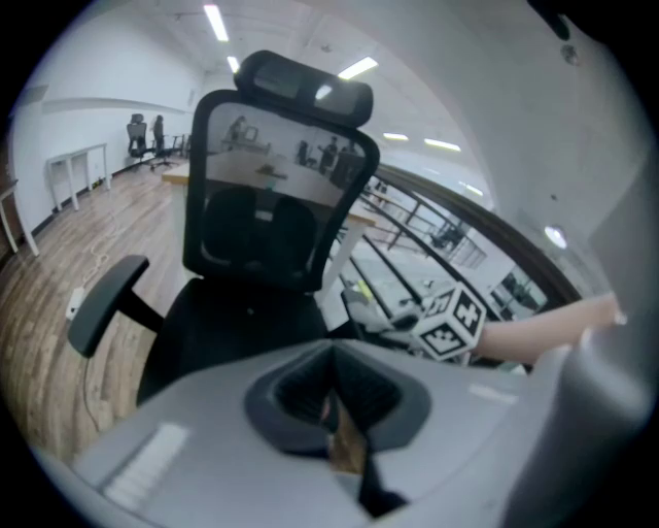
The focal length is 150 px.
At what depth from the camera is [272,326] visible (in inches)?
17.18

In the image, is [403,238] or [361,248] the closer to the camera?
[361,248]

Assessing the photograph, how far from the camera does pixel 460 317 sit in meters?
0.158

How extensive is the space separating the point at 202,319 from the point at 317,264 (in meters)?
0.382

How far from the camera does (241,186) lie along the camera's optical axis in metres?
0.338

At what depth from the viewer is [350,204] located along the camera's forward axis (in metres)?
0.437

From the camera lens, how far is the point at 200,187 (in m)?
0.303

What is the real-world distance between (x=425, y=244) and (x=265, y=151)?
625 millimetres

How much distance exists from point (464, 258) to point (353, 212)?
196.78 inches

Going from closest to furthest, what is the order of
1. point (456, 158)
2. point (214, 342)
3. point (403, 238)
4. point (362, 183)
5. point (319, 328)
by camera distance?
point (214, 342) → point (362, 183) → point (319, 328) → point (403, 238) → point (456, 158)

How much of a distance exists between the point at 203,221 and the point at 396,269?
74.3 centimetres

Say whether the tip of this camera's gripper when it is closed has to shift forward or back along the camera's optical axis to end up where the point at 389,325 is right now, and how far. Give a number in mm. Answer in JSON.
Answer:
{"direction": "forward", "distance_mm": 194}

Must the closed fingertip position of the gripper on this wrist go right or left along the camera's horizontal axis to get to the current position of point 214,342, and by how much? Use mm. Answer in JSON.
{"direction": "left", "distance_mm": 310}

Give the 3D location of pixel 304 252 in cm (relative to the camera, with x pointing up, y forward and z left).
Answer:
(3.9, 46.4, 8.1)

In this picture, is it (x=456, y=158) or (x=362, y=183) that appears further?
(x=456, y=158)

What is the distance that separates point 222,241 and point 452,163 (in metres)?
5.948

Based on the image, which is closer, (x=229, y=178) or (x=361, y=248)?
(x=229, y=178)

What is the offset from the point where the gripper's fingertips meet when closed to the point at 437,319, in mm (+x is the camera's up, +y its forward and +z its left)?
(-16, 60, -128)

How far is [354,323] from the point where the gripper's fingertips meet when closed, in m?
0.236

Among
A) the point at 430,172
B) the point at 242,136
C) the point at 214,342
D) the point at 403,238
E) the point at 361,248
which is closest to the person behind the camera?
the point at 242,136

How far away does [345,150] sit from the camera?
0.364 meters

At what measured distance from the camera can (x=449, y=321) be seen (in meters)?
0.157

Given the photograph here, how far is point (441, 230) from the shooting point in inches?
129.16

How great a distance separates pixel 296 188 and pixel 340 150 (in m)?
0.160

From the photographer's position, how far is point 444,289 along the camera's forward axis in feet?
0.704

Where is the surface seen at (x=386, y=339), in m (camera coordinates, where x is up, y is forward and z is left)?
(-0.153, 0.288, -0.113)

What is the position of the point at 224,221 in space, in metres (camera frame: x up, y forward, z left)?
(0.117, 0.358, 0.282)
